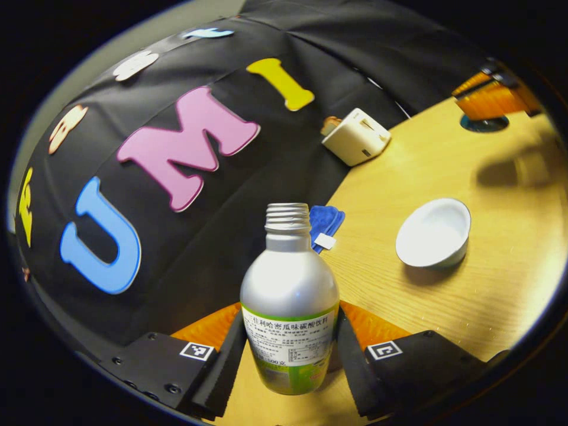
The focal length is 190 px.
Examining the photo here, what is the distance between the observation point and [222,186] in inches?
18.07

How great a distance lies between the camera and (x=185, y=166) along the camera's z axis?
0.420 meters

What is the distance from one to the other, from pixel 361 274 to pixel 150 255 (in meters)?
0.471

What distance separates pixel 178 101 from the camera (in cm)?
39.8

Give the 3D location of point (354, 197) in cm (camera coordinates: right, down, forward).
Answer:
(17.5, -4.3, 45.3)

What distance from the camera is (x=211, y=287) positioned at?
0.439 m

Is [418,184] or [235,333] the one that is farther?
[418,184]

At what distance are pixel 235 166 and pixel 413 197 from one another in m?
0.410

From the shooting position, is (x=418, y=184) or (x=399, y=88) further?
(x=399, y=88)

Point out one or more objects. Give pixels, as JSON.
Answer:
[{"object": "water bottle", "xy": [289, 307]}]

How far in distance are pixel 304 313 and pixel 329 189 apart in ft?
1.727

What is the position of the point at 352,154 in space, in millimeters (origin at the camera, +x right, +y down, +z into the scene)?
(210, -208, 540)

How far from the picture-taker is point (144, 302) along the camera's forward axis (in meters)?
0.364

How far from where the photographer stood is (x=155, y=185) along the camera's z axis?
393mm

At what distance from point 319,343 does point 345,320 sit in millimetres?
24

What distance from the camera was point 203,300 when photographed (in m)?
0.428

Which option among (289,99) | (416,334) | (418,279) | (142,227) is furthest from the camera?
(289,99)

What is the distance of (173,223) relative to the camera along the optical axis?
0.411m
